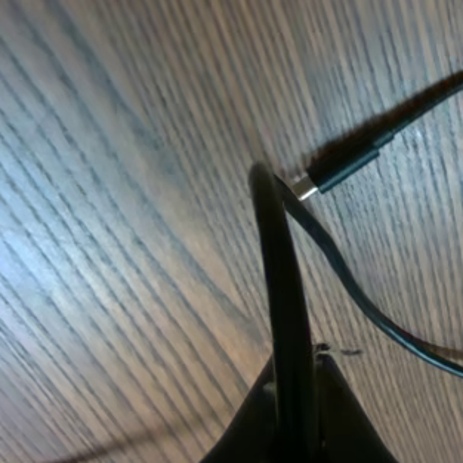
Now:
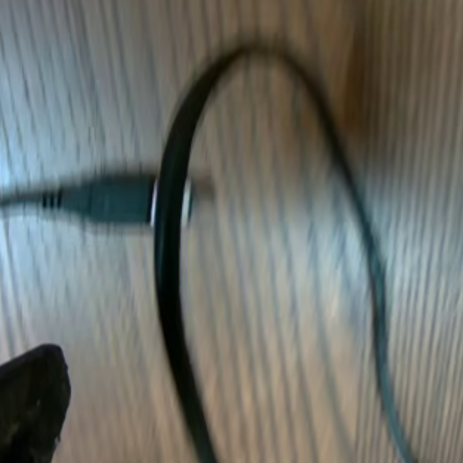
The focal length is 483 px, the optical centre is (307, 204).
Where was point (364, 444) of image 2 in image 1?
[254, 302]
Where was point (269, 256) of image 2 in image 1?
[32, 120]
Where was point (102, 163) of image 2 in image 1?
out of view
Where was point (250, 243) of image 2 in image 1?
[2, 111]
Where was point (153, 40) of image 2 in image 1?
out of view
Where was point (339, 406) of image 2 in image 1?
[203, 268]
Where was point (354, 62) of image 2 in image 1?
out of view
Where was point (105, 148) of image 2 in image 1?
out of view
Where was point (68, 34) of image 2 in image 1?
out of view
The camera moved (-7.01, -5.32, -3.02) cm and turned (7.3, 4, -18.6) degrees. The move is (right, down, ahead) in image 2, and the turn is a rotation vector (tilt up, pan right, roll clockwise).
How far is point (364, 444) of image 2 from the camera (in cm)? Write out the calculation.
Match in image 1: (254, 302)
Lens distortion: small
With the camera's turn undone = (254, 302) rotated by (-7.3, -4, 18.6) degrees = (178, 340)
Parallax in x = 178 − 364 = -186 px
Pixels from centre = 178 − 307 = -129 px
Depth = (focal length × move right − pixels from centre × move ahead) ÷ parallax = (483 × (-7.01) − (-129) × (-3.02)) ÷ (-186) = (-3385.83 − 389.58) ÷ (-186) = -3775.41 ÷ (-186) = 20.3 cm
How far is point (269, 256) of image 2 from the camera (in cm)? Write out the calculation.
Match in image 1: (32, 120)
Lens distortion: small
With the camera's turn undone = (32, 120) rotated by (-7.3, -4, 18.6) degrees = (26, 90)
Parallax in x = 26 − 269 = -243 px
Pixels from centre = 26 − 307 = -281 px
Depth = (focal length × move right − pixels from centre × move ahead) ÷ parallax = (483 × (-7.01) − (-281) × (-3.02)) ÷ (-243) = (-3385.83 − 848.62) ÷ (-243) = -4234.45 ÷ (-243) = 17.4 cm
